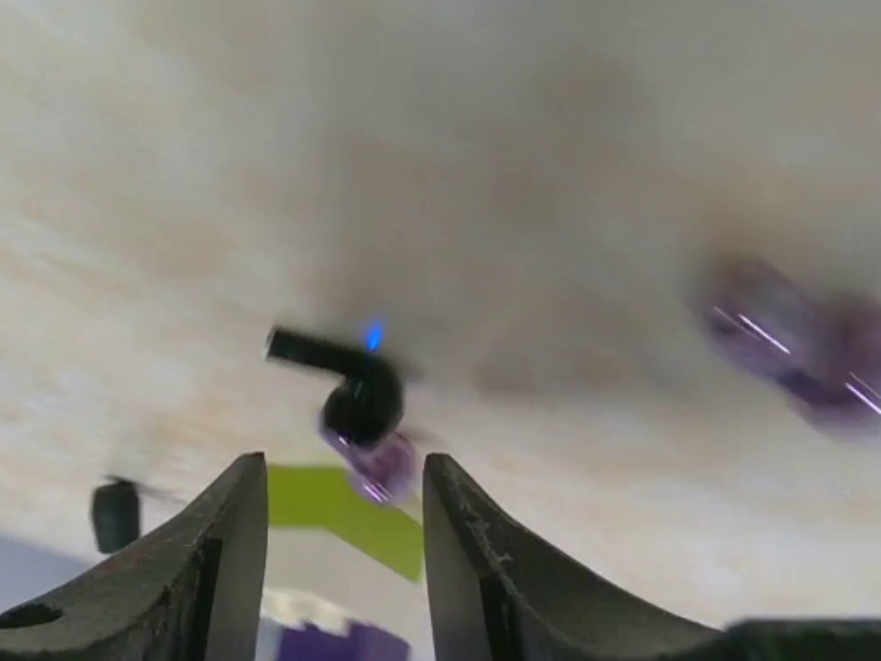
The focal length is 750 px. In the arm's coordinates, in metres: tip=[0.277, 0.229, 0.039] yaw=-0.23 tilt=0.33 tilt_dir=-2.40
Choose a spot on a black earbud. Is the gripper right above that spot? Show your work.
Black earbud: pixel (367, 400)
Where the gripper would land: (356, 419)
Error right in the picture: about 0.001 m
Error up in the picture: about 0.002 m
Picture right, in the arm's axes = (cos(yaw), sin(yaw)) = (cos(-0.23), sin(-0.23)) = (0.974, -0.228)
Picture up, in the arm's axes = (-sin(yaw), cos(yaw)) = (0.228, 0.974)
Move = error right * picture right + error up * picture up = 0.001 * (0.974, -0.228) + 0.002 * (0.228, 0.974) = (0.001, 0.002) m
Target = tip + move = (0.277, 0.229) + (0.001, 0.002) = (0.278, 0.231) m
Length of the move = sqrt(0.001^2 + 0.002^2) = 0.002 m
Lined up (within 0.02 m)? 0.002 < 0.02, so yes
